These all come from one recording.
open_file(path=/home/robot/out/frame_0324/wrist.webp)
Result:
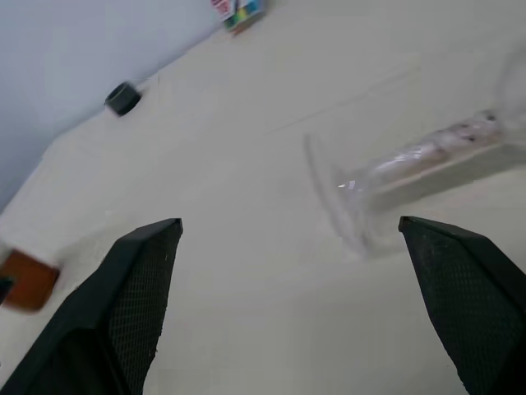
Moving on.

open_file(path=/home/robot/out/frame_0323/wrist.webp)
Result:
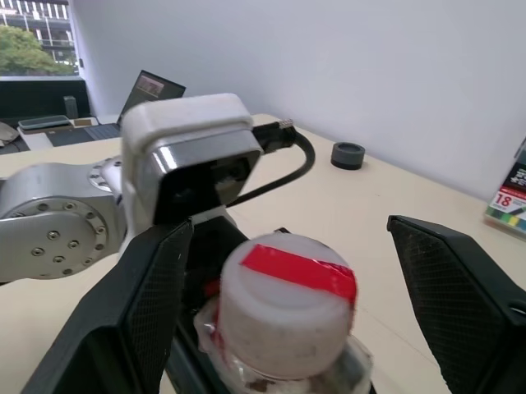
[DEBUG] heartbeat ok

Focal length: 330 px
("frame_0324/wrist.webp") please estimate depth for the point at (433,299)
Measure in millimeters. 83
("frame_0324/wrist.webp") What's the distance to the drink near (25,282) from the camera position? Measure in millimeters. 353
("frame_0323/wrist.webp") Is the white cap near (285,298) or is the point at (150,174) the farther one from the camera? point at (150,174)
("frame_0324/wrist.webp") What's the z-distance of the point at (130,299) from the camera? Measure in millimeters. 65
